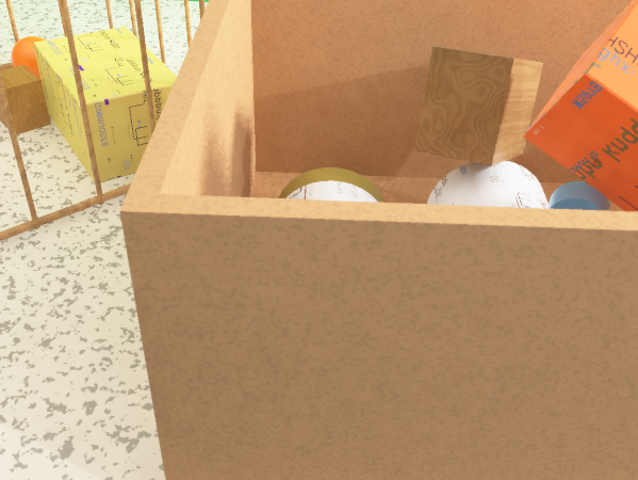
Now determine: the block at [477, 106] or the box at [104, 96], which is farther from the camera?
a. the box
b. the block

a

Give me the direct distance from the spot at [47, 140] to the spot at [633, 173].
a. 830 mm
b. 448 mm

b

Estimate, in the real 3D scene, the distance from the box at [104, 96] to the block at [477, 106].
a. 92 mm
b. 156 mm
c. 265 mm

c

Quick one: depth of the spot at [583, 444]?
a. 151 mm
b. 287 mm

b

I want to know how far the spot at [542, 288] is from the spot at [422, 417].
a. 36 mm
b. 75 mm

b

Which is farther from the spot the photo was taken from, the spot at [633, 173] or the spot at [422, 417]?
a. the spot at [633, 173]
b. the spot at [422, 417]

a

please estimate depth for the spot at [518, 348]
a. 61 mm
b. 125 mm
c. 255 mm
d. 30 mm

c

